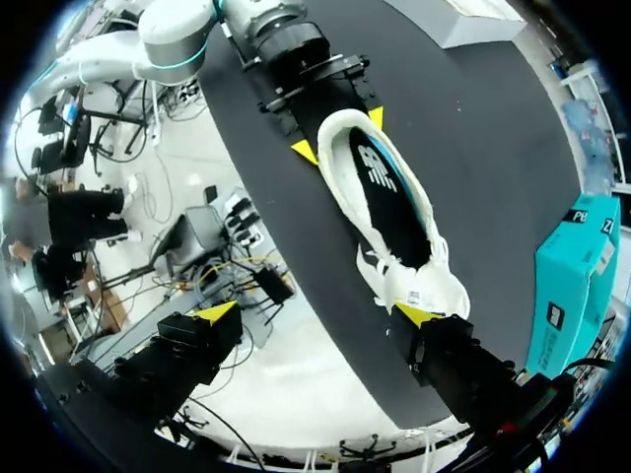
Along the viewing direction, how far away is point column 299, row 341? Use centimeters. A rough figure will do. 121
Compute the norm of the vector from point column 299, row 341 to point column 286, row 165. Use centimeters. A rough figure will do. 122
Work out whether point column 286, row 165 or point column 371, row 203 is the more distant one. point column 286, row 165
What is the distance between point column 371, row 203 and point column 286, row 55, measured point to point? Use centimeters. A rough figure will do. 19
Does point column 225, row 288 lie beyond 80cm of the camera? Yes
Camera-to-point column 286, row 55 range? Use centimeters. A rough figure will do. 13
Which is the more distant of point column 200, row 204 and point column 336, row 224? point column 200, row 204
